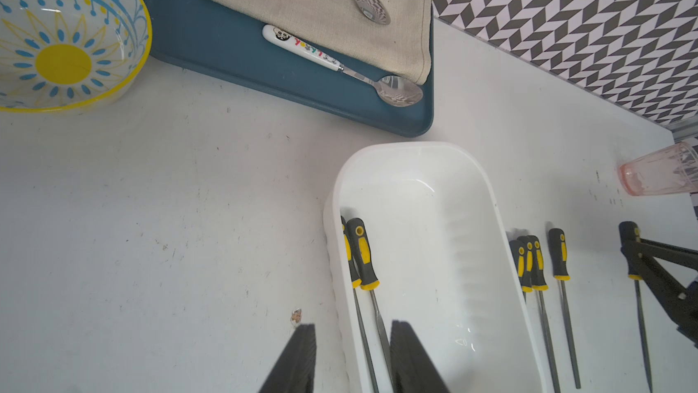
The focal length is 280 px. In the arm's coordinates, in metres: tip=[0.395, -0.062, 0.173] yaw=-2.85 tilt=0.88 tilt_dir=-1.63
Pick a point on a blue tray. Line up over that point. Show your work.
Blue tray: pixel (208, 39)
Going straight down, the gripper lands at: (261, 293)
Error right in the picture ≈ -0.073 m
Error up in the picture ≈ 0.224 m
Picture right, in the arm's axes = (cos(yaw), sin(yaw)) = (cos(-2.85), sin(-2.85)) = (-0.958, -0.287)
Picture up, in the arm's axes = (-sin(yaw), cos(yaw)) = (0.287, -0.958)
Move = error right × picture right + error up × picture up = -0.073 × (-0.958, -0.287) + 0.224 × (0.287, -0.958) = (0.134, -0.194) m
New position = tip + move = (0.395, -0.062) + (0.134, -0.194) = (0.529, -0.256) m
Distance to move = √(0.134² + (-0.194)²) = 0.236 m
Lined up already (within 0.02 m)? 0.236 ≥ 0.02, so no
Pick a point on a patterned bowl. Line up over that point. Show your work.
Patterned bowl: pixel (38, 33)
Going straight down, the gripper lands at: (261, 293)
Error right in the picture ≈ -0.193 m
Error up in the picture ≈ 0.187 m
Picture right, in the arm's axes = (cos(yaw), sin(yaw)) = (cos(-2.85), sin(-2.85)) = (-0.958, -0.287)
Picture up, in the arm's axes = (-sin(yaw), cos(yaw)) = (0.287, -0.958)
Move = error right × picture right + error up × picture up = -0.193 × (-0.958, -0.287) + 0.187 × (0.287, -0.958) = (0.239, -0.124) m
New position = tip + move = (0.395, -0.062) + (0.239, -0.124) = (0.634, -0.186) m
Distance to move = √(0.239² + (-0.124)²) = 0.269 m
Lined up already (within 0.02 m)? 0.269 ≥ 0.02, so no
